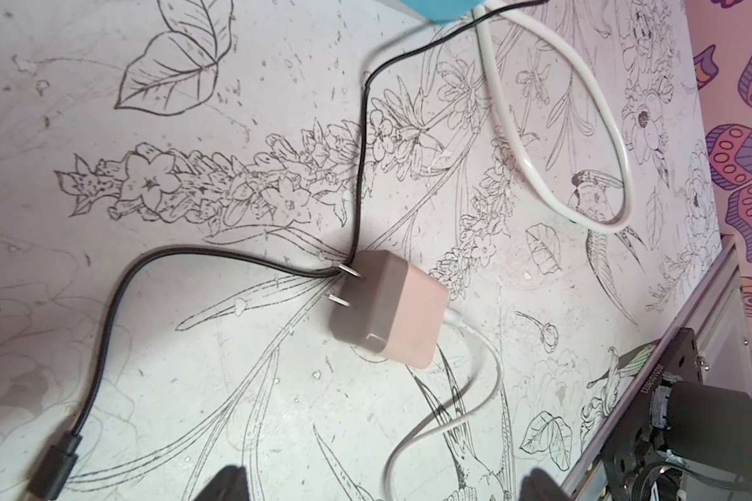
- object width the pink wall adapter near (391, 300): 5cm
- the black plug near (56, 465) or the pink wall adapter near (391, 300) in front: The black plug
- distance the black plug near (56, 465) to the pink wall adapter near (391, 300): 12cm
